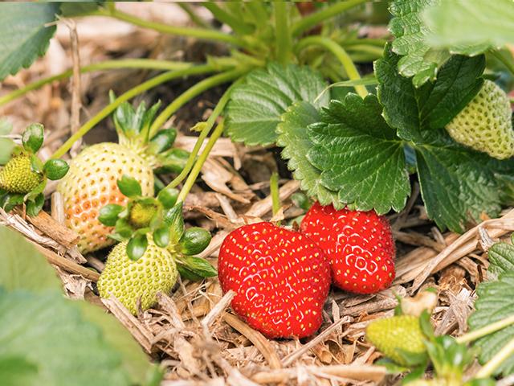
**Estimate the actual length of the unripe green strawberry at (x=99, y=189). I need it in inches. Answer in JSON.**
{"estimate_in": 1.4}

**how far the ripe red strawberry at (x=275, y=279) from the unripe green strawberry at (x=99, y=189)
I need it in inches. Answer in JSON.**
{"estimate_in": 2.6}

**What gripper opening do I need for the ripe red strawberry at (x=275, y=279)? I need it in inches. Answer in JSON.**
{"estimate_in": 1.2}

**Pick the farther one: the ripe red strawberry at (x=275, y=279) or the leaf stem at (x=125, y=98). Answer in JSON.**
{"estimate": "leaf stem"}

